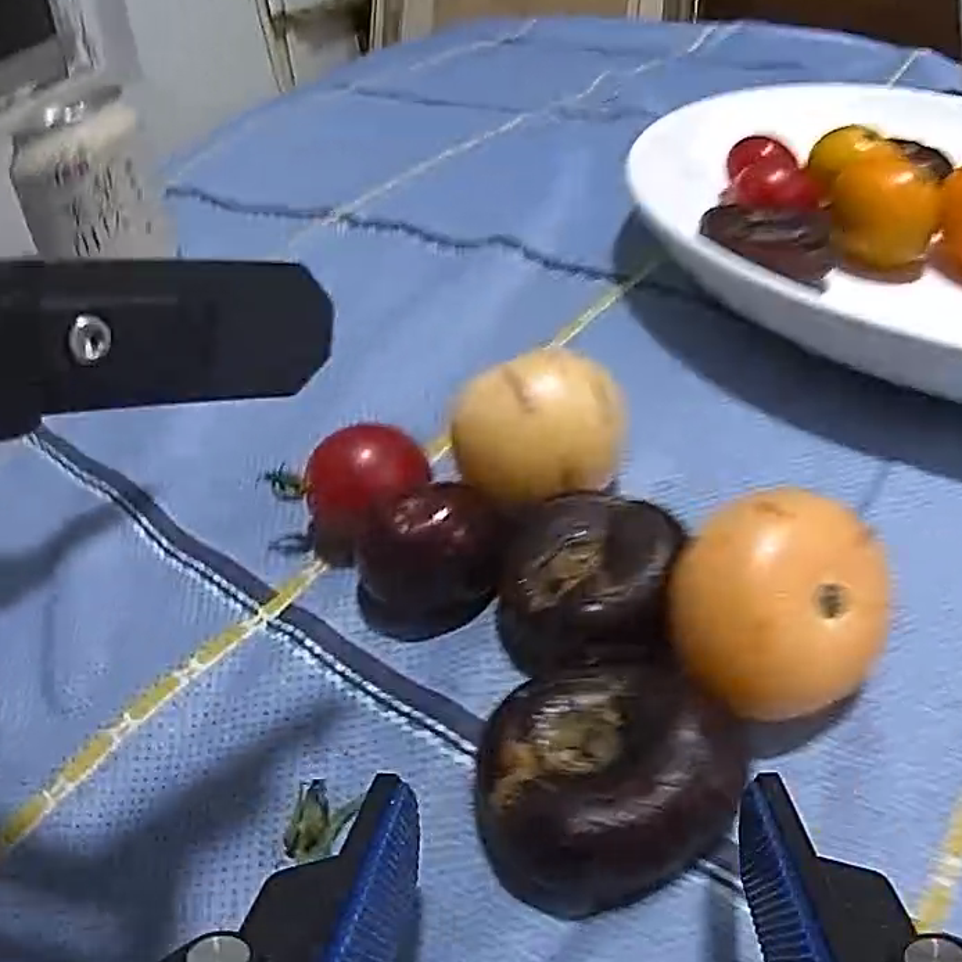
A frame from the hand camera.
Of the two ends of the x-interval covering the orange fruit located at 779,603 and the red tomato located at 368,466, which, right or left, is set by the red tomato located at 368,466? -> Left
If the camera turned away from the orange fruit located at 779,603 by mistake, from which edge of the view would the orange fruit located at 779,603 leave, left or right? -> Right
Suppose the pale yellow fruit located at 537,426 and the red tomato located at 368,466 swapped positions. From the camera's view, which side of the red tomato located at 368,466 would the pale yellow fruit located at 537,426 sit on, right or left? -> Left
